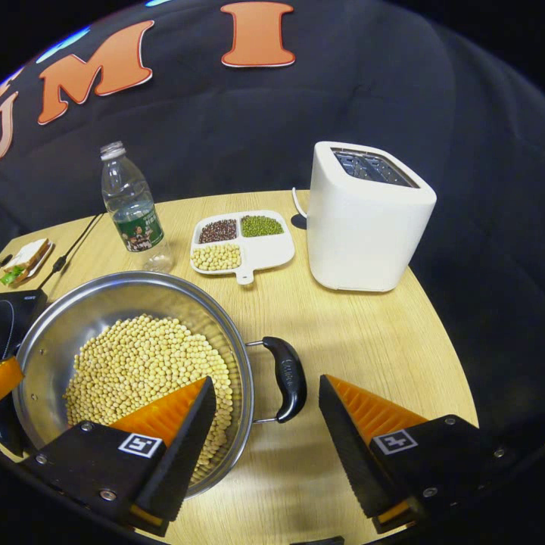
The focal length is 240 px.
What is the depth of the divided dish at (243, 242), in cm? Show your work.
True size ≈ 15.3 cm
Edges: (190, 254), (293, 242)
Size in pixels = sqrt((293 - 190)^2 + (254 - 242)^2) = 104 px
Depth = focal length * true size / size in pixels = 240 * 15.3 / 104 = 35.3 cm
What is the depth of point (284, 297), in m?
0.297
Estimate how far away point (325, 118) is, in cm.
42.7
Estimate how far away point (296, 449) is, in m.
0.163
